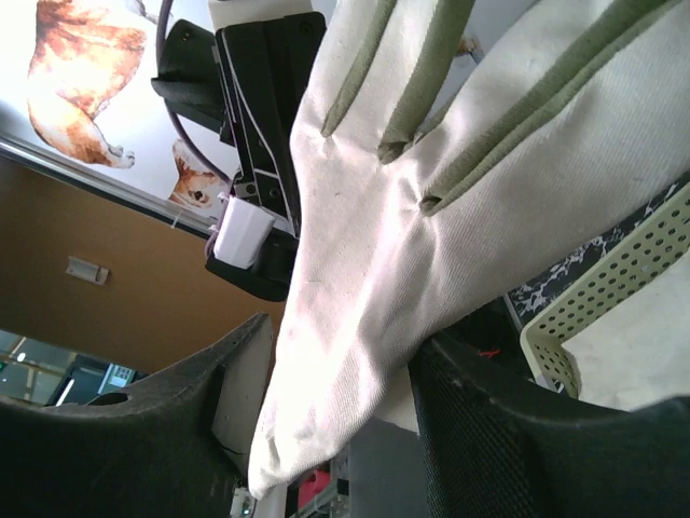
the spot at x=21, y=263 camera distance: 1074 millimetres
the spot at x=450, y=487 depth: 81 millimetres
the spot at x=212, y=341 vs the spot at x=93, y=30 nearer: the spot at x=93, y=30
